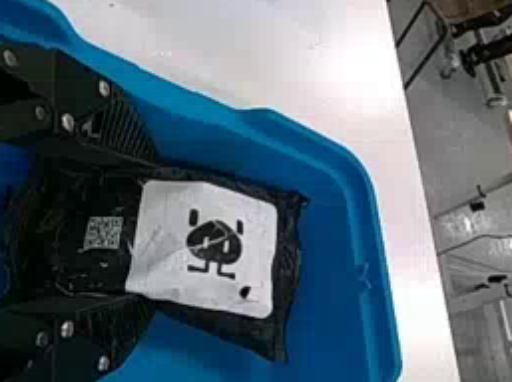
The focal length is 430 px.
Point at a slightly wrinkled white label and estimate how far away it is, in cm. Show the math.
Location: (204, 247)
Edges: (137, 233), (274, 258)
Size in pixels = √((274 - 137)² + (258 - 233)²) = 139 px
Real size ≈ 6.0 cm
Depth = focal length · real size / size in pixels = 430 · 6.0 / 139 = 18.6 cm
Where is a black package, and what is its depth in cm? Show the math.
Location: (174, 235)
Edges: (12, 214), (298, 279)
Size in pixels = √((298 - 12)² + (279 - 214)²) = 293 px
Real size ≈ 12.3 cm
Depth = focal length · real size / size in pixels = 430 · 12.3 / 293 = 18.1 cm
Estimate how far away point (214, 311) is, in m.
0.183
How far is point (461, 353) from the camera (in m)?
1.787
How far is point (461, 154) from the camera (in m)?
2.567
